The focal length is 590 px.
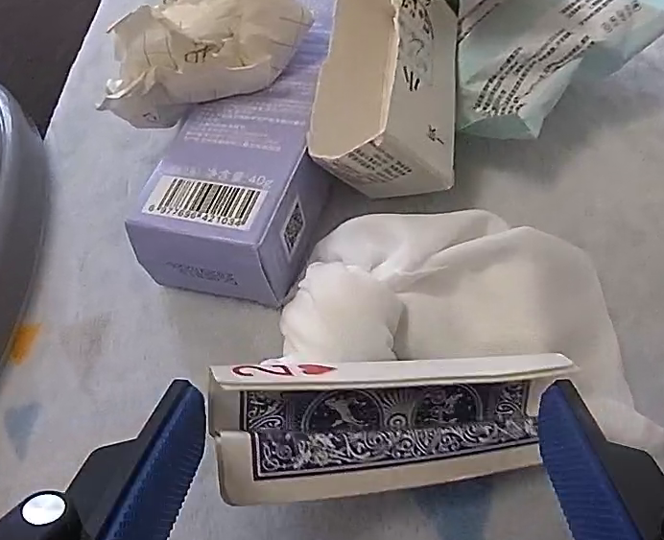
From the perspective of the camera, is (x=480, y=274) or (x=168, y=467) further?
(x=480, y=274)

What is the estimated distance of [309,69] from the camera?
185 mm

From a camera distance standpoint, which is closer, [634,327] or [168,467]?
[168,467]

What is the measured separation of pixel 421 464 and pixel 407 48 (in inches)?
4.49

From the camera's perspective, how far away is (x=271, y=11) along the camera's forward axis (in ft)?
0.561

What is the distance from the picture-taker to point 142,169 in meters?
0.214

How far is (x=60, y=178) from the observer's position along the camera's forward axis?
217mm

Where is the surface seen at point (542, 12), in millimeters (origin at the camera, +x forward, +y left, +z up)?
(183, -72, 90)

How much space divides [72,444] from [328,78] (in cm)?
13.2

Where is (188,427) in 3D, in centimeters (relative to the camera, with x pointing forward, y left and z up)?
(10.8, 2.8, -3.0)

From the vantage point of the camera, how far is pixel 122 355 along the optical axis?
0.562 feet

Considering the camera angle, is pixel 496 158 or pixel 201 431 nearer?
pixel 201 431

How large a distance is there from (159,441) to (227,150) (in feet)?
0.320

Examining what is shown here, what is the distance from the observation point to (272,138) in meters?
0.169

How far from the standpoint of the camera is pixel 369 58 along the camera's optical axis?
0.163 meters

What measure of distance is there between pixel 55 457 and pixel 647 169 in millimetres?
220

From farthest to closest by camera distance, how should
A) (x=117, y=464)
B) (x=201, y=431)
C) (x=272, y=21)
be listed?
(x=272, y=21) > (x=201, y=431) > (x=117, y=464)

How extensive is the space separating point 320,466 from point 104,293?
0.104 m

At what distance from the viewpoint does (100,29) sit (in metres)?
0.279

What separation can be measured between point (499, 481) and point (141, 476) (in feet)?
0.305

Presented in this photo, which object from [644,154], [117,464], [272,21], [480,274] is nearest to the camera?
[117,464]

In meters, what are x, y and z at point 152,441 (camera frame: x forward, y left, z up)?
(0.095, 0.031, -0.029)

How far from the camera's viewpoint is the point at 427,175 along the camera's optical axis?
0.168m
